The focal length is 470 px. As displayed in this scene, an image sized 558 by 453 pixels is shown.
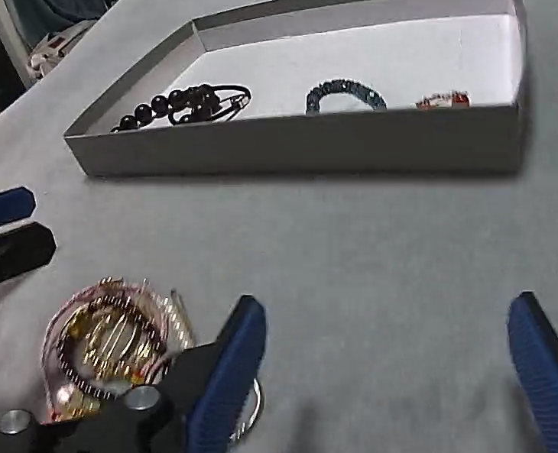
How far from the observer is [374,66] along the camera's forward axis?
301 millimetres

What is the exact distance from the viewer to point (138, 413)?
0.078 meters

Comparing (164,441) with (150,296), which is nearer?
(164,441)

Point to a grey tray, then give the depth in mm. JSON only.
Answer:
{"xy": [313, 150], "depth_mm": 227}

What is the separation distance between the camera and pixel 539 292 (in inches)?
5.84

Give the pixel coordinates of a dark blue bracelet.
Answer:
(347, 95)

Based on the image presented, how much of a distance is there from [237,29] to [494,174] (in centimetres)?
29.6

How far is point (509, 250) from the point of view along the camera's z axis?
0.165 m

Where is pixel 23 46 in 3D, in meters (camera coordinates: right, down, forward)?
(-1.206, -0.760, 1.800)

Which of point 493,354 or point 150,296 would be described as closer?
point 493,354

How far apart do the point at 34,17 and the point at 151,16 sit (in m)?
1.555

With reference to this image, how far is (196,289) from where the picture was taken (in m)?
0.210

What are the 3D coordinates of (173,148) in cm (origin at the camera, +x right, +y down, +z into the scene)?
(-6.1, -4.3, 26.4)

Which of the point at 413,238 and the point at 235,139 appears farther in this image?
the point at 235,139

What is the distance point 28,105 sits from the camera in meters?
0.520

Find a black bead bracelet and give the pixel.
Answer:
(183, 106)

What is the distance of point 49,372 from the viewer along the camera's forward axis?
201 millimetres

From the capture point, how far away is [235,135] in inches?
9.34

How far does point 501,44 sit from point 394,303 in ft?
0.680

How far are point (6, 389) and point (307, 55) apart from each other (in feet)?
1.006
